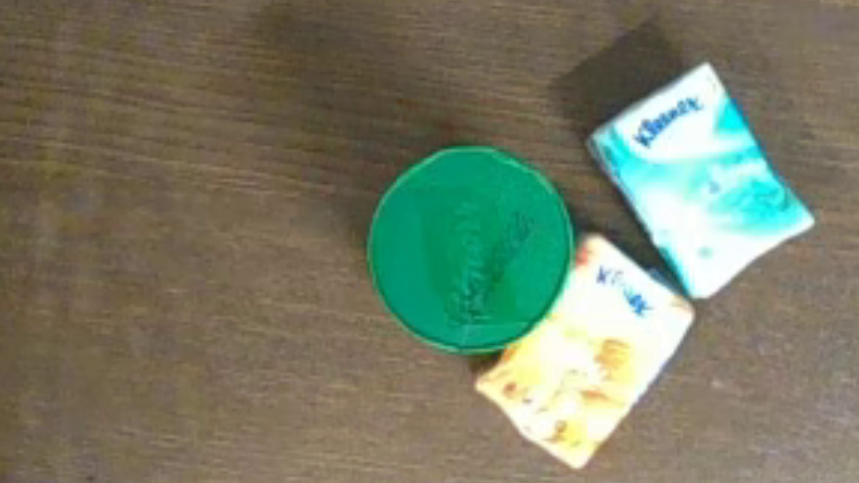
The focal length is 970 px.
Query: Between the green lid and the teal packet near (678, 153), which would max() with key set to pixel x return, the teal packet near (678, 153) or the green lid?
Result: the teal packet
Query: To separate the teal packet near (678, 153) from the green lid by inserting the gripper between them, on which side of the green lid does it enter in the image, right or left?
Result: right
